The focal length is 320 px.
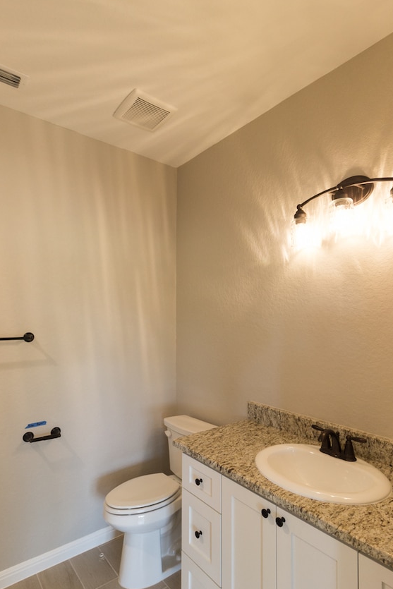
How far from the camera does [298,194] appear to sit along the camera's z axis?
1627mm

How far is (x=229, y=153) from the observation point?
2.05m

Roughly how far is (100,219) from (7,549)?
1987 millimetres

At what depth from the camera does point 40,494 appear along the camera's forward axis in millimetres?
1800

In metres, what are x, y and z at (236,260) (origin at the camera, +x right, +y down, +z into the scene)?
(0.25, -0.20, 1.95)

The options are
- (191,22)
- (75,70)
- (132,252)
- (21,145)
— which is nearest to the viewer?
(191,22)

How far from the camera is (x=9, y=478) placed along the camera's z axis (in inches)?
67.3

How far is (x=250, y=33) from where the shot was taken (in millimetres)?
1349

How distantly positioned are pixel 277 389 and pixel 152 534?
107 centimetres

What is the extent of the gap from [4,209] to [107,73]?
0.89 metres

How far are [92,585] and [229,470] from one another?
4.16ft

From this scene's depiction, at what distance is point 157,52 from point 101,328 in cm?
150

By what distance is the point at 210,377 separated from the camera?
210 centimetres

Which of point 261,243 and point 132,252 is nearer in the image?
point 261,243

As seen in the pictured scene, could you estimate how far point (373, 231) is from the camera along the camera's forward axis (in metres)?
1.33

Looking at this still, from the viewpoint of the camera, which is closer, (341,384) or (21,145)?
(341,384)

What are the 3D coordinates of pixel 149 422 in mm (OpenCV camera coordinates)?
(-343, 940, 2267)

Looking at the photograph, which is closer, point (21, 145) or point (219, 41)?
point (219, 41)

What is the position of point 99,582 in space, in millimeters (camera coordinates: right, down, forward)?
(-540, 1600, 1683)

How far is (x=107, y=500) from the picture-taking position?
1692 mm

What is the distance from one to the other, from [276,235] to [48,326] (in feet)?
4.65

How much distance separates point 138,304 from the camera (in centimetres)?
227

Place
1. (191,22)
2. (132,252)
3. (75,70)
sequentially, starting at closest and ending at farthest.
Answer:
(191,22), (75,70), (132,252)
